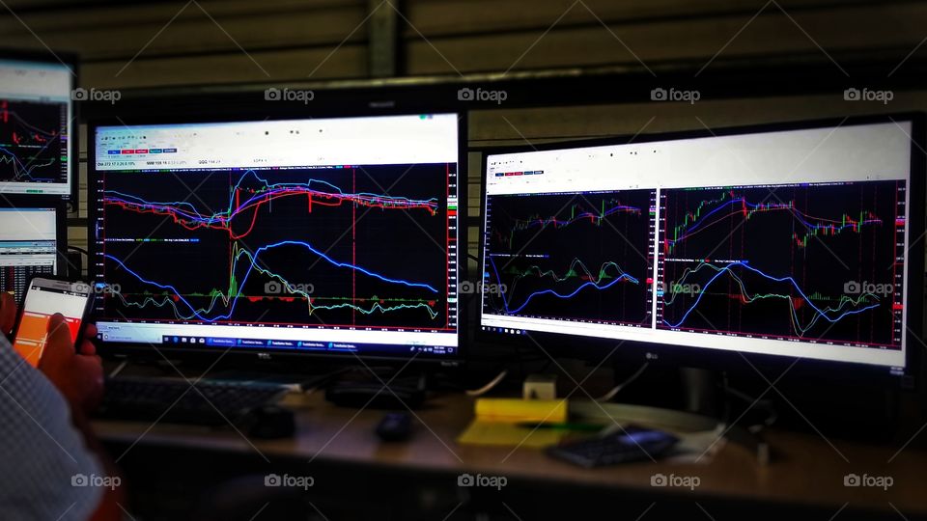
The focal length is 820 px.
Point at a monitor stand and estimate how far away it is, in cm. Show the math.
Location: (684, 420)
Opposite edges: (572, 400), (761, 429)
Span in the image = √((761 − 572)² + (429 − 400)²) = 191 px
Actual span ≈ 25.5 cm
Distance from the camera = focal length × actual span ÷ span in the image = 820 × 25.5 ÷ 191 = 109.5 cm
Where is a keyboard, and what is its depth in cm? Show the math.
Location: (185, 400)
Opposite edges: (102, 400), (278, 400)
Span in the image = 278 − 102 = 176 px
Actual span ≈ 23.0 cm
Distance from the camera = focal length × actual span ÷ span in the image = 820 × 23.0 ÷ 176 = 107.2 cm
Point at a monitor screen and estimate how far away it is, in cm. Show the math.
Location: (708, 242)
Opposite edges: (484, 242), (909, 242)
Span in the image = 909 − 484 = 425 px
Actual span ≈ 55.9 cm
Distance from the camera = focal length × actual span ÷ span in the image = 820 × 55.9 ÷ 425 = 107.9 cm
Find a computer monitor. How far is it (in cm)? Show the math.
Location: (278, 235)
Opposite edges: (93, 235), (458, 238)
Span in the image = √((458 − 93)² + (238 − 235)²) = 365 px
Actual span ≈ 56.3 cm
Distance from the camera = focal length × actual span ÷ span in the image = 820 × 56.3 ÷ 365 = 126.5 cm
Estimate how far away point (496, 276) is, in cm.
126.5
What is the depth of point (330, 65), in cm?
173.5
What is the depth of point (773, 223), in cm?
103.7
